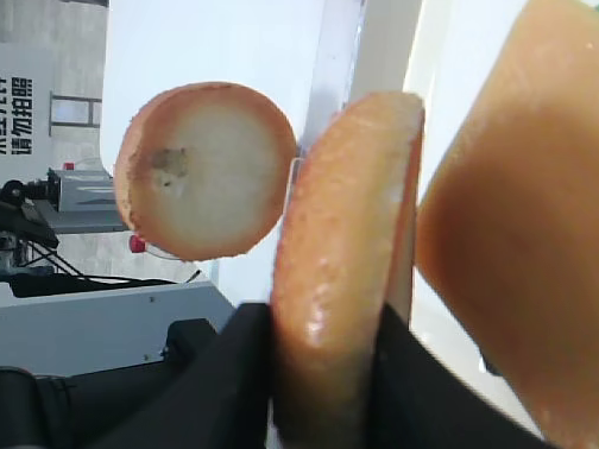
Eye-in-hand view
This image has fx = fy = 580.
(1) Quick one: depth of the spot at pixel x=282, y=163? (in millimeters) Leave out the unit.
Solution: 305
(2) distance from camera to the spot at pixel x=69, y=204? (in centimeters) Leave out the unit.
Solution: 114.0
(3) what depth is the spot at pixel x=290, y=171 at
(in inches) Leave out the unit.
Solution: 11.8
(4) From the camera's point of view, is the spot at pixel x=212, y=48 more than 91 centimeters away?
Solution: Nope
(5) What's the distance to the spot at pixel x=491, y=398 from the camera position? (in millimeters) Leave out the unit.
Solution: 226
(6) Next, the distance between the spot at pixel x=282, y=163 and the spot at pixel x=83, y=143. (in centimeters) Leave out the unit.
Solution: 360.4
